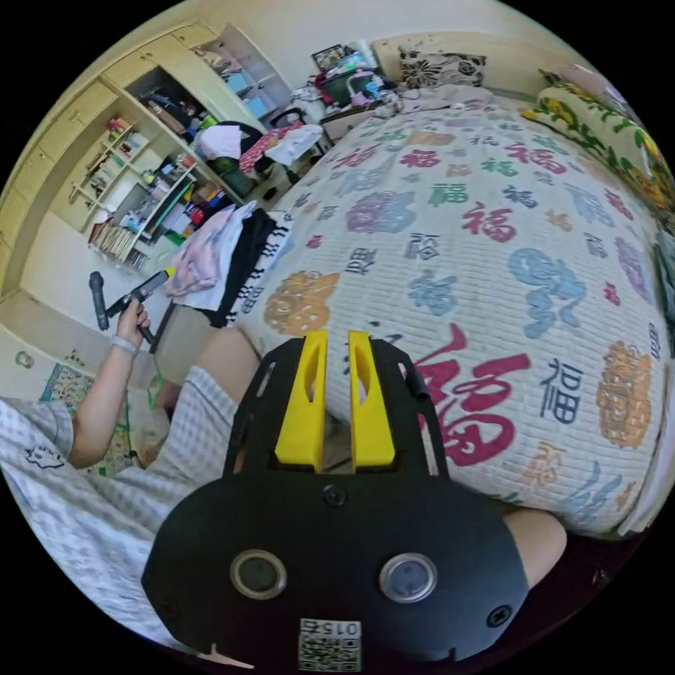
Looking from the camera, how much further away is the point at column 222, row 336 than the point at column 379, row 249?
6.6 cm

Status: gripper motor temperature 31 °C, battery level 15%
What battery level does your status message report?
15%

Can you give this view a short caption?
A gripper points toward a bed with a colourful patterned cover in a cluttered bedroom.

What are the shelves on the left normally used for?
They are normally used for storing books and other belongings.

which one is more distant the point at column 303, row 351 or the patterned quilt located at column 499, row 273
the patterned quilt located at column 499, row 273

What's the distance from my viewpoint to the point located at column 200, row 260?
43.1 cm

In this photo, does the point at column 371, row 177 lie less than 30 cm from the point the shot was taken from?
no

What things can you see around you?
I can see a bed, a pillow, clothes, shelves with books, cupboards, and a person's arm and legs.

